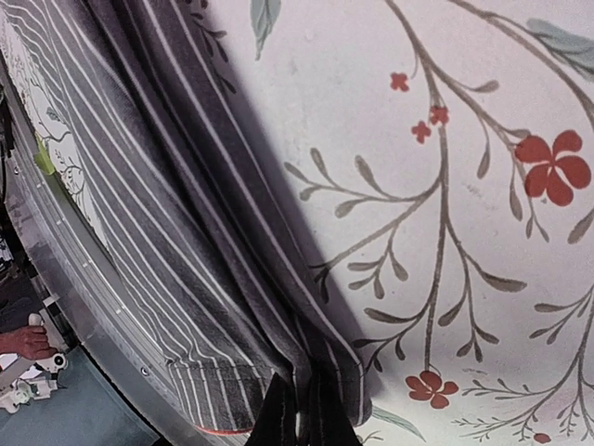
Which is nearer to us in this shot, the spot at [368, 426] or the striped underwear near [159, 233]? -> the striped underwear near [159, 233]
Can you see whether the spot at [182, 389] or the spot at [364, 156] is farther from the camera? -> the spot at [182, 389]
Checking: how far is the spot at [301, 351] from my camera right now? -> 82 millimeters
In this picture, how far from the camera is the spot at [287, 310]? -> 84 millimeters
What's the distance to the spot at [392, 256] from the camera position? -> 72 millimeters
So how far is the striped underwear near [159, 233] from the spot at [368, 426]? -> 109 millimeters
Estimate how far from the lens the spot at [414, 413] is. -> 92 millimeters
